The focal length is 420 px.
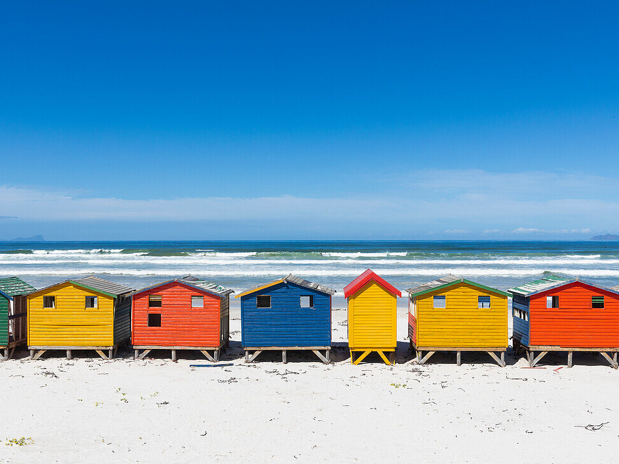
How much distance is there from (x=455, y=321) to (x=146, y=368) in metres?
11.2

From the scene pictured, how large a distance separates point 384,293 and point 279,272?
29727 mm

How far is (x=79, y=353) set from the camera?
1643cm

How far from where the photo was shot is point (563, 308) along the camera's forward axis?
14.9 m

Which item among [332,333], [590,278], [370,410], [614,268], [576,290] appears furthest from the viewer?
[614,268]

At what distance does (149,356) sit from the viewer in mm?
16075

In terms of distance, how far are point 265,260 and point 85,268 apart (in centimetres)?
2306

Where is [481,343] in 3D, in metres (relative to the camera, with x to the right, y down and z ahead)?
(6.22, 4.05, 15.18)

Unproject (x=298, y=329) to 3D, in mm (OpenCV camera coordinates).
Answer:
(-397, 3583, 15268)

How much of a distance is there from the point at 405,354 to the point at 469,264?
40.1m

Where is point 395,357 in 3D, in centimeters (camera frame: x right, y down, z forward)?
(323, 475, 1579)

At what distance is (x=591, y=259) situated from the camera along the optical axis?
63688 millimetres

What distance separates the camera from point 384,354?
638 inches

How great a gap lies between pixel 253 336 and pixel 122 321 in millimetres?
5432

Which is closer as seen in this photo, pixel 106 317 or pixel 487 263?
pixel 106 317

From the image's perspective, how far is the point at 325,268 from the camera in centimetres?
4815

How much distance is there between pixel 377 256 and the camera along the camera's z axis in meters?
65.2

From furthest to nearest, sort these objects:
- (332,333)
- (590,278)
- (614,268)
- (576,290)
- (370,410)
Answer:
(614,268)
(590,278)
(332,333)
(576,290)
(370,410)

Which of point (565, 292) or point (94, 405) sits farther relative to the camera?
point (565, 292)

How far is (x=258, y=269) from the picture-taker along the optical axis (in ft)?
155

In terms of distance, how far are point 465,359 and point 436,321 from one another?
2248 mm

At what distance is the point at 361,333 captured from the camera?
15369 millimetres

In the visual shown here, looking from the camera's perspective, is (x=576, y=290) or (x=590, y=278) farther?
(x=590, y=278)
